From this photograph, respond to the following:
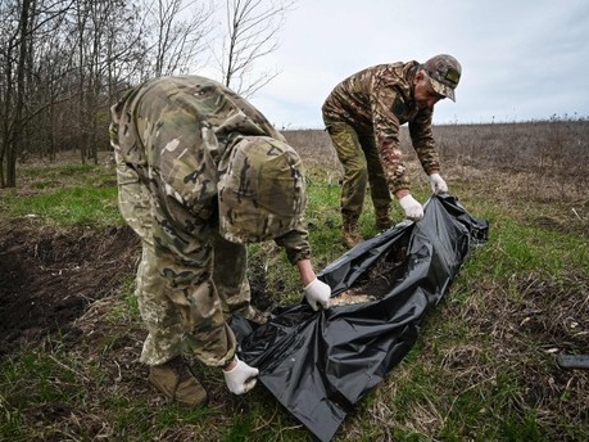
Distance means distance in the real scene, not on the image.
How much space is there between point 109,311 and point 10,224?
328 cm

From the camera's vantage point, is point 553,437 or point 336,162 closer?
point 553,437

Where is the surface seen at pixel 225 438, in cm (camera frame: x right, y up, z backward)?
(-29, -91, -171)

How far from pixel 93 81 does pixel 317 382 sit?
42.5 feet

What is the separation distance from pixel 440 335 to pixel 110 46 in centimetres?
1303

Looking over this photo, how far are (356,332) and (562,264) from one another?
1651mm

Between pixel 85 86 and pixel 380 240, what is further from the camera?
pixel 85 86

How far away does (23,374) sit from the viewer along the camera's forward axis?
2021mm

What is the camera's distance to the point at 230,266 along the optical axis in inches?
89.0

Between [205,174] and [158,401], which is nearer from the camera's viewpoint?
[205,174]

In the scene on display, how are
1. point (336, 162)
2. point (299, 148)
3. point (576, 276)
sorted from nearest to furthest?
point (576, 276) < point (336, 162) < point (299, 148)

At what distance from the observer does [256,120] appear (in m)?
1.68

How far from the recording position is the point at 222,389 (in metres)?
1.95

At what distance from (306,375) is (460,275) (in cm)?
134

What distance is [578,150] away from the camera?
35.2ft

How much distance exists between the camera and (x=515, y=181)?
22.7 ft

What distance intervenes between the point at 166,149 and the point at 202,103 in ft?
0.80

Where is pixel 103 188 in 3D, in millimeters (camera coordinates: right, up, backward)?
(-3605, 618, -7537)

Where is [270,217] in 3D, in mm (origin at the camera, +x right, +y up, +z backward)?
(-83, 11, -1359)

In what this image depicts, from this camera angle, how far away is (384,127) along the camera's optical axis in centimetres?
291

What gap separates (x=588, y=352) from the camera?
1954 mm

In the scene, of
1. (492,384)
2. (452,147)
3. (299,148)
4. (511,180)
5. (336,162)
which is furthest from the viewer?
(299,148)

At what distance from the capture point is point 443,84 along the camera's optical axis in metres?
2.85
